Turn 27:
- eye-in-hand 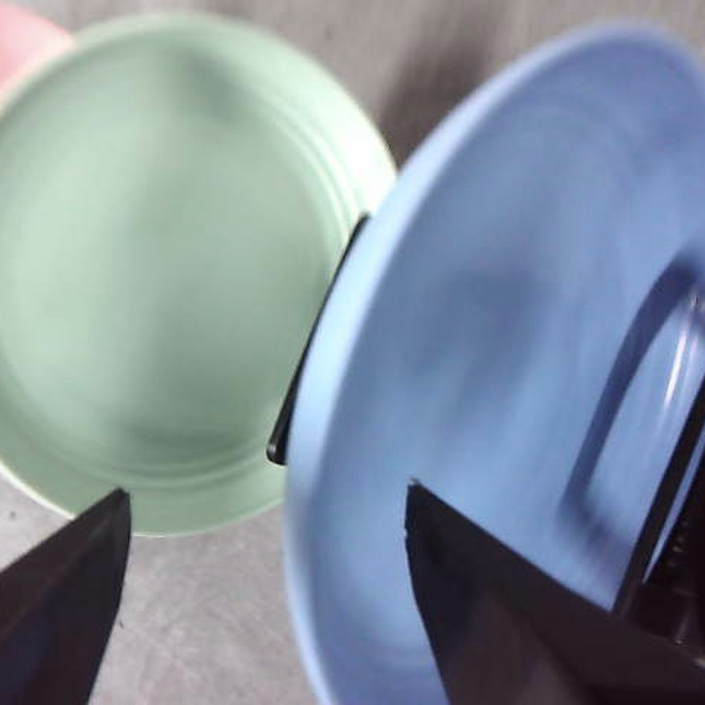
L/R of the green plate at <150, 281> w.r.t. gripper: Left.
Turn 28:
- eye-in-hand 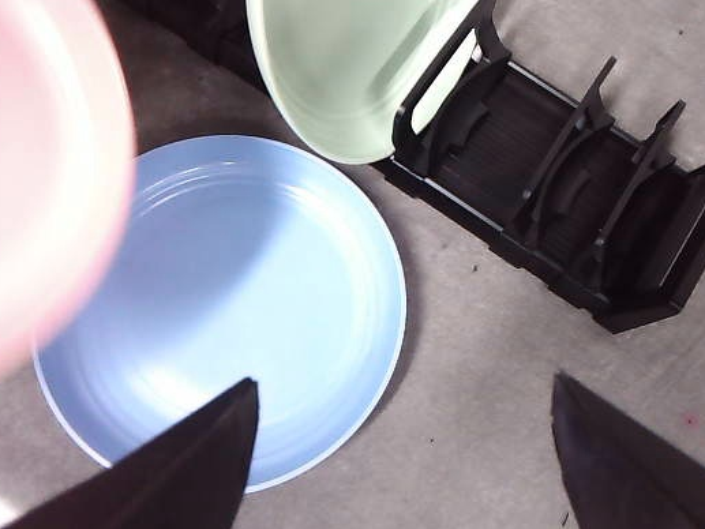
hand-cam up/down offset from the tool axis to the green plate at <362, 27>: Up 6.3 cm.
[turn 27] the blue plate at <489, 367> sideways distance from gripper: Right 6.3 cm.
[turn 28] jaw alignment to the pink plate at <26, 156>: Left 15.4 cm; up 1.7 cm.
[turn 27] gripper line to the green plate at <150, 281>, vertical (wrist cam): Up 0.3 cm.
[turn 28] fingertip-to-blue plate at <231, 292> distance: 26.2 cm.
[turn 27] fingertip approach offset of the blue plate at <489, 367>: 6.8 cm.
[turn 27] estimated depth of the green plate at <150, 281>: 26.2 cm.
